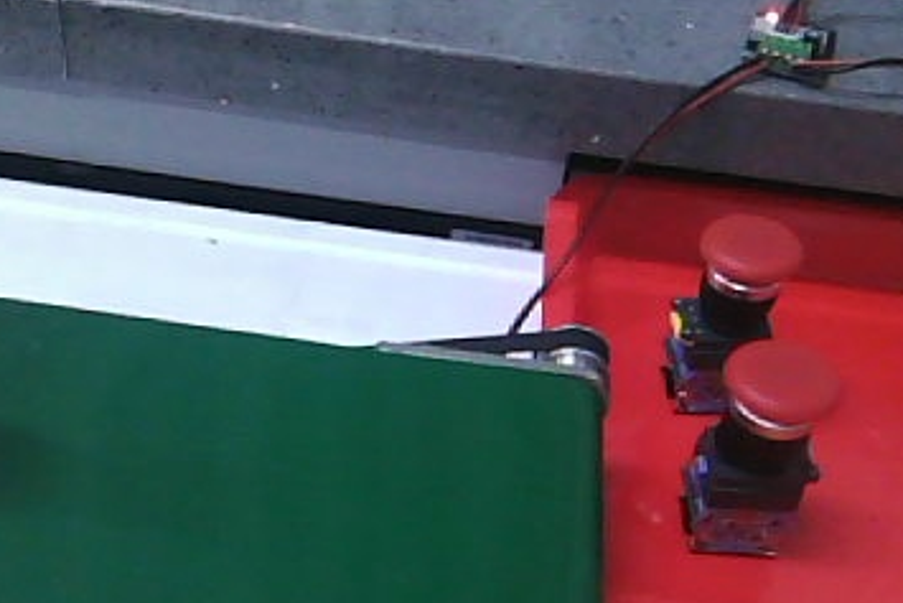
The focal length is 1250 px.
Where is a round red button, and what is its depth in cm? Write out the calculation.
Pixel: (751, 248)
Edge pixels: (700, 250), (802, 250)
Apparent span = 802 - 700 = 102 px
Actual span ~ 3.6 cm
Depth = focal length * actual span / apparent span = 1250 * 3.6 / 102 = 44.1 cm
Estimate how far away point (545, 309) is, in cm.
50.3
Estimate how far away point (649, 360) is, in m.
0.531
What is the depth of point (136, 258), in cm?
55.6
